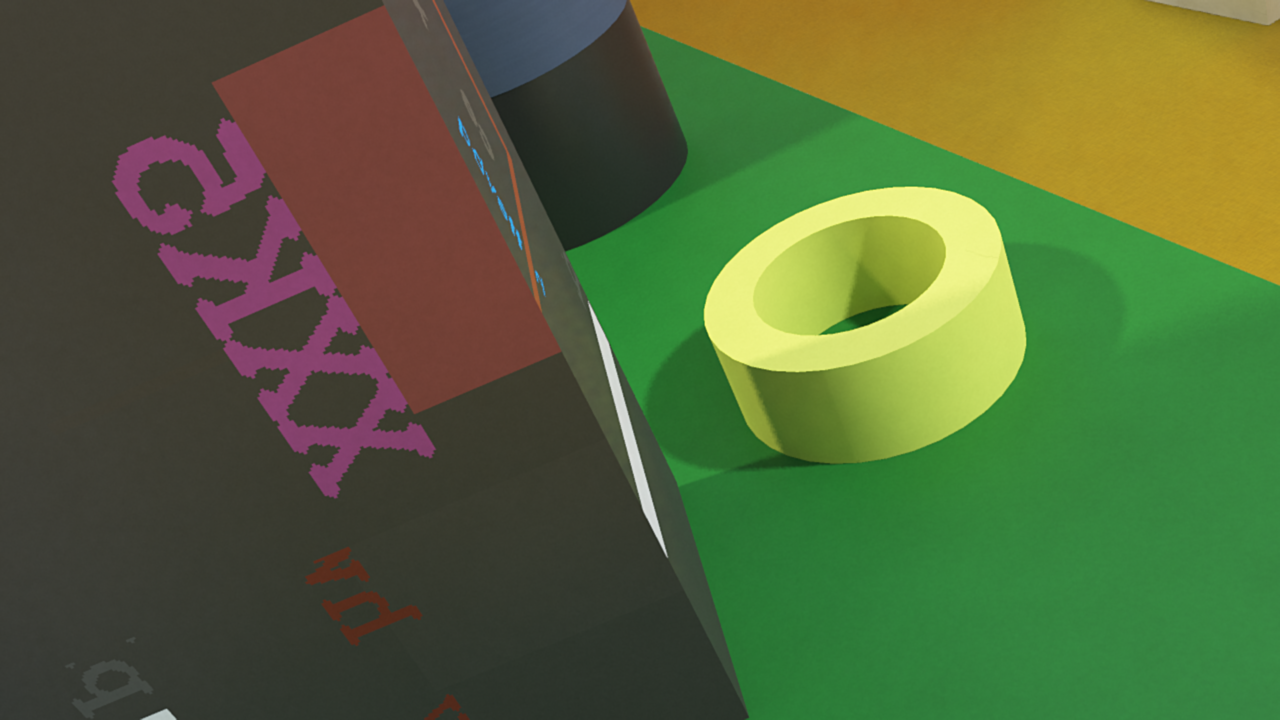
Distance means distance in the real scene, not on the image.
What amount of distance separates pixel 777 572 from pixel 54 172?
0.114 metres

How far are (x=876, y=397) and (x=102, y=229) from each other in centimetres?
11.4

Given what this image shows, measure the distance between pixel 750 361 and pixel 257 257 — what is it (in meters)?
0.093

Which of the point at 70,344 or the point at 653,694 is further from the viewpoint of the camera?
the point at 653,694

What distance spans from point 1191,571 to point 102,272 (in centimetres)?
13.2

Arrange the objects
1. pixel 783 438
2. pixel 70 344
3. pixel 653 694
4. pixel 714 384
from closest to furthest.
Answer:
1. pixel 70 344
2. pixel 653 694
3. pixel 783 438
4. pixel 714 384

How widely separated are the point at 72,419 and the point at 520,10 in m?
0.158

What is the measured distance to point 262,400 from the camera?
0.134 metres

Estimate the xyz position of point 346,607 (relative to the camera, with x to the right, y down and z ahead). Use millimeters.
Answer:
(-34, 28, 150)

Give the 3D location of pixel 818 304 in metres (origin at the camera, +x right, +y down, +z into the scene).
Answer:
(0.032, -0.010, 0.231)

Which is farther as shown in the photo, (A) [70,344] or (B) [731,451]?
(B) [731,451]

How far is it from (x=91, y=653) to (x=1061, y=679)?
0.374 feet

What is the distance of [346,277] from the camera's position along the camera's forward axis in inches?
5.07

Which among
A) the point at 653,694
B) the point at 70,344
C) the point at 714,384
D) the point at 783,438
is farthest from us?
the point at 714,384

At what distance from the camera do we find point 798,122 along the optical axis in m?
0.302

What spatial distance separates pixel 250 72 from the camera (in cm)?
11.7

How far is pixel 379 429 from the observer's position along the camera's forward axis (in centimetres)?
13.8

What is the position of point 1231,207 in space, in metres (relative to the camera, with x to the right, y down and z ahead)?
(0.643, -0.166, 1.418)

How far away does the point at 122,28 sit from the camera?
11.3 cm

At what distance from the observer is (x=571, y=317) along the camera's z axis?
160mm

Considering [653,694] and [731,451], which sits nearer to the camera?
[653,694]

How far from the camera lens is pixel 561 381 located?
13.9cm

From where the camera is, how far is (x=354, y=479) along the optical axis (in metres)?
0.141
